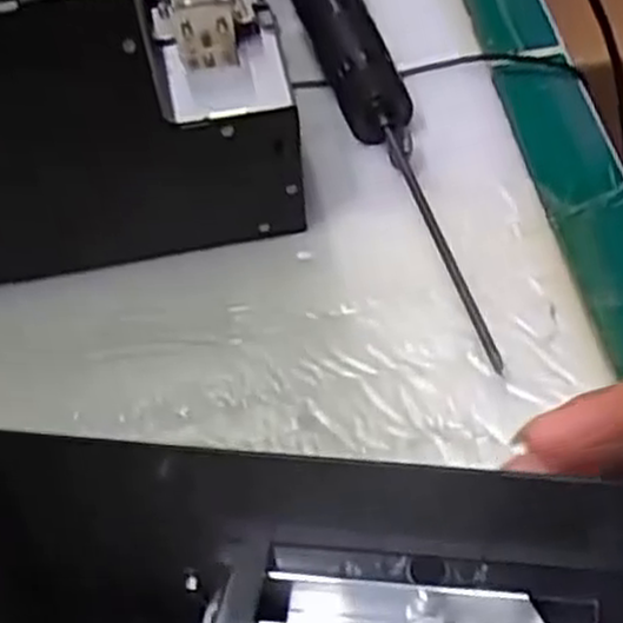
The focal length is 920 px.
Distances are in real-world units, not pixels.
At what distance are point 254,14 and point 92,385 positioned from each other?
0.184m

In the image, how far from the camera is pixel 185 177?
421 millimetres

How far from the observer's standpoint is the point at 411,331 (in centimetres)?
41.7

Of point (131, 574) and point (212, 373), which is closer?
point (131, 574)

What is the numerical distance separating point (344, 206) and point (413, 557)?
24.1 centimetres

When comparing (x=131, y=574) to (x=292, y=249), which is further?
(x=292, y=249)

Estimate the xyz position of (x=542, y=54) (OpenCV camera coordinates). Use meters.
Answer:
(0.127, -0.139, 0.532)

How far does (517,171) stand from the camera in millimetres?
471

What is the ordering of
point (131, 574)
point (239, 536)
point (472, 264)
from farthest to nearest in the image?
point (472, 264), point (131, 574), point (239, 536)

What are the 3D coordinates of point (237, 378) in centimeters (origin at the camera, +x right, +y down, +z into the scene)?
(-3.3, 3.0, 40.6)

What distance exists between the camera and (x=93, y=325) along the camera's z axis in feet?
1.412

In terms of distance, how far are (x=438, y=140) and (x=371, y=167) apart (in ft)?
0.126

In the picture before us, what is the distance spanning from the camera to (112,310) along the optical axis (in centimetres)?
43.8

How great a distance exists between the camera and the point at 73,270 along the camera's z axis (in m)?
0.449

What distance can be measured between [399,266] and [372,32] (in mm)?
126

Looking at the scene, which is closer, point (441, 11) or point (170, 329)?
point (170, 329)

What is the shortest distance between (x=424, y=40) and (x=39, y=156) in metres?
0.382

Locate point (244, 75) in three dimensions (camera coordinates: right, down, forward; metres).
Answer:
(-0.028, -0.097, 0.408)

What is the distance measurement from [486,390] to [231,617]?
20.7cm

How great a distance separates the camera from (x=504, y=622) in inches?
9.14

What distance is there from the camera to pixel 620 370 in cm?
39.6

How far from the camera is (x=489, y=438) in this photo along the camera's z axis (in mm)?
381

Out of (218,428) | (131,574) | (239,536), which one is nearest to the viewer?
(239,536)
